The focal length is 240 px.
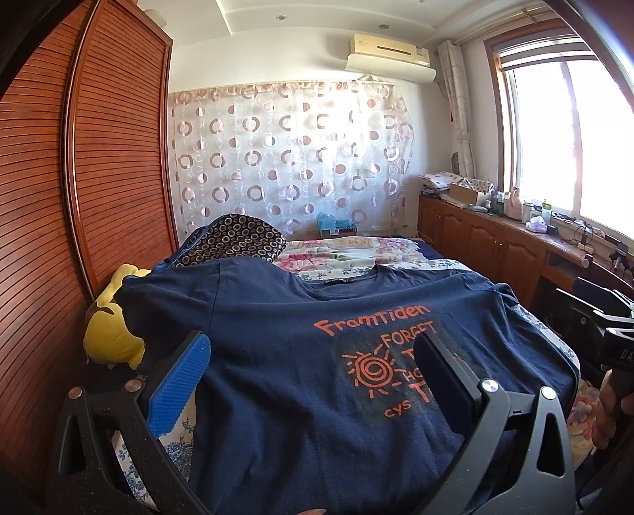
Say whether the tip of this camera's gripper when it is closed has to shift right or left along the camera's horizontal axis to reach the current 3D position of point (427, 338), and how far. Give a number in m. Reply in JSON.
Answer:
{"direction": "right", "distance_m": 0.050}

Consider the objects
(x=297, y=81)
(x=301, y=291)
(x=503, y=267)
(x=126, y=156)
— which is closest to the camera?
(x=301, y=291)

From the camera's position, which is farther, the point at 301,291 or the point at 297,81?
the point at 297,81

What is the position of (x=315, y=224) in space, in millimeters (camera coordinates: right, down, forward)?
(39, -387, 2240)

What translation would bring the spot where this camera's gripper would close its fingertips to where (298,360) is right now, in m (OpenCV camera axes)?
(-0.015, 0.080, 0.155)

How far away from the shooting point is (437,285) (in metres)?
0.432

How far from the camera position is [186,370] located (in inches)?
3.31

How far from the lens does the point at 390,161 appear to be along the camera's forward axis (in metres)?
2.035

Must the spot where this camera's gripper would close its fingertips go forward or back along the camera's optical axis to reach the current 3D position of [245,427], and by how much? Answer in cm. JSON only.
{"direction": "forward", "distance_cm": 6.0}

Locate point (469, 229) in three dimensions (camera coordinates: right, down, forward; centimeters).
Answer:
(118.6, -27.8, 154.0)

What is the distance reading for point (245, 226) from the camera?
49.3cm

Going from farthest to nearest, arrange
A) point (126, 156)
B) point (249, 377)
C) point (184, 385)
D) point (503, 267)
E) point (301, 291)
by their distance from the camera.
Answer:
point (503, 267), point (126, 156), point (301, 291), point (249, 377), point (184, 385)

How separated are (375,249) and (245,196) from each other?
1279mm

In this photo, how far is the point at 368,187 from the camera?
6.971 ft

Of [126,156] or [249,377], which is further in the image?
[126,156]

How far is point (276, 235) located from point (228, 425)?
37.5 centimetres

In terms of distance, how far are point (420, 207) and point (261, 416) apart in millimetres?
2404

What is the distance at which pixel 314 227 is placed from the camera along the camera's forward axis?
88.52 inches

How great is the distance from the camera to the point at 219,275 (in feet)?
1.162

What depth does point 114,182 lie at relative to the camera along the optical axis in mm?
666

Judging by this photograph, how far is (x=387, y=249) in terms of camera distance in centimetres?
145.4

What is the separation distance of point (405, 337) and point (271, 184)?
1.985 metres

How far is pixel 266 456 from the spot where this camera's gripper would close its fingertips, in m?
0.148

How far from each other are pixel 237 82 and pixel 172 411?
7.874 ft

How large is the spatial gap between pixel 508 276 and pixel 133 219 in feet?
6.704

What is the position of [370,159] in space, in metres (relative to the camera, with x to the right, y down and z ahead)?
(0.535, -0.977, 2.024)

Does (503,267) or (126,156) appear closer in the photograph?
(126,156)
